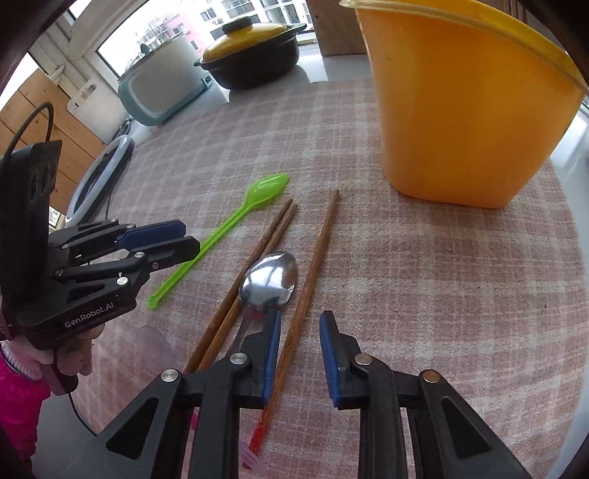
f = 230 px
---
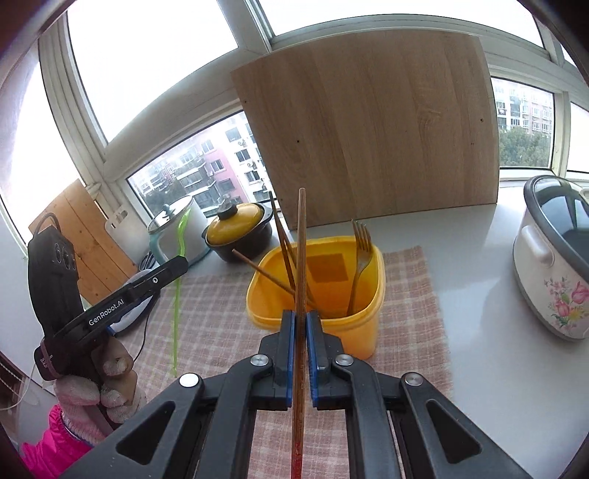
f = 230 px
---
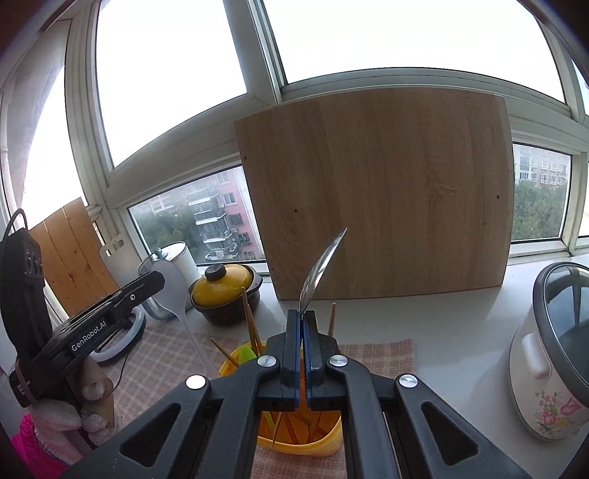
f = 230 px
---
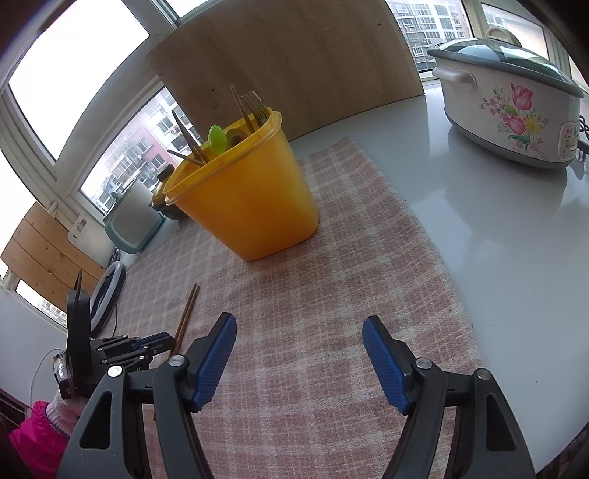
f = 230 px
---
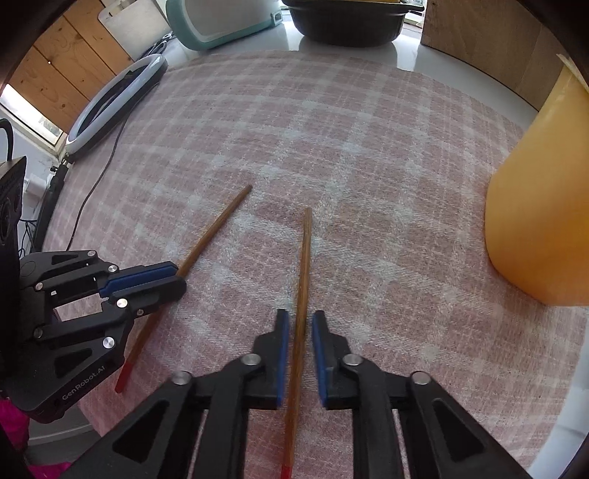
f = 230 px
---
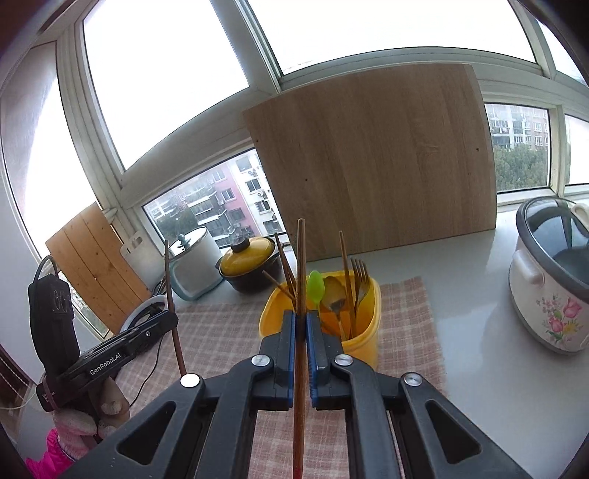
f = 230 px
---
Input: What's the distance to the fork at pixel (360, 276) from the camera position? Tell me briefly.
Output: Close to 27.9 cm.
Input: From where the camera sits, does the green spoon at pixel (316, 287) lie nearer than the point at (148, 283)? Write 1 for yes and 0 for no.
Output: 1
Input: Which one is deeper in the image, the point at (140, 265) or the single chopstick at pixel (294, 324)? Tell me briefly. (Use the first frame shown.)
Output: That would be the single chopstick at pixel (294, 324).
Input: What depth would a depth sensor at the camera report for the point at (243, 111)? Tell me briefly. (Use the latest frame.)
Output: About 43.1 cm.
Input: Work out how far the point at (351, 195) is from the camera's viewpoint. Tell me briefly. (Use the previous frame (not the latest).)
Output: 14.2 cm, roughly.
